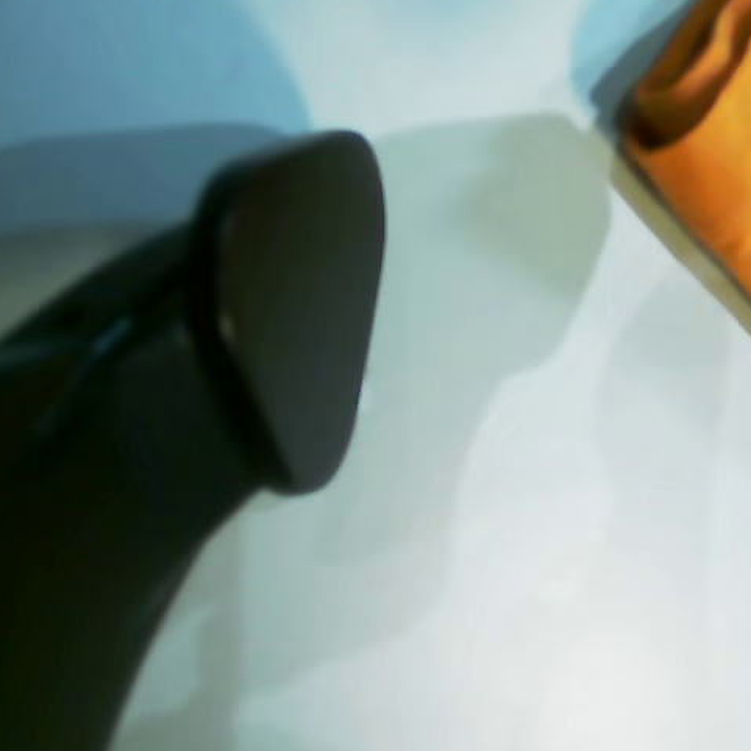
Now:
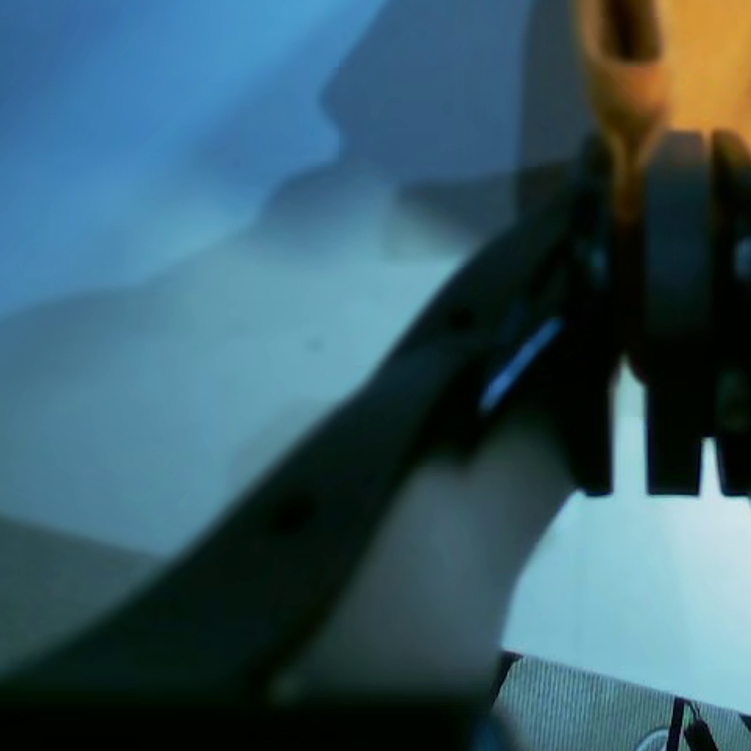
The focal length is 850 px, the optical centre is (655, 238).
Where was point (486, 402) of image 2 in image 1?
on the gripper
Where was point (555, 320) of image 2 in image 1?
on the gripper
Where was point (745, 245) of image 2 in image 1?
on the gripper
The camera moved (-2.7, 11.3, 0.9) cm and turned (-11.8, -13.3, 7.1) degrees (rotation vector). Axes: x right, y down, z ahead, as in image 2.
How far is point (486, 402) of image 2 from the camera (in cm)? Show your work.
In image 1: it moves with the camera, so can't triangulate
Estimated depth ~ 7.9 cm
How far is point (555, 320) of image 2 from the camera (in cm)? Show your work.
In image 1: it moves with the camera, so can't triangulate
Estimated depth ~ 9.0 cm
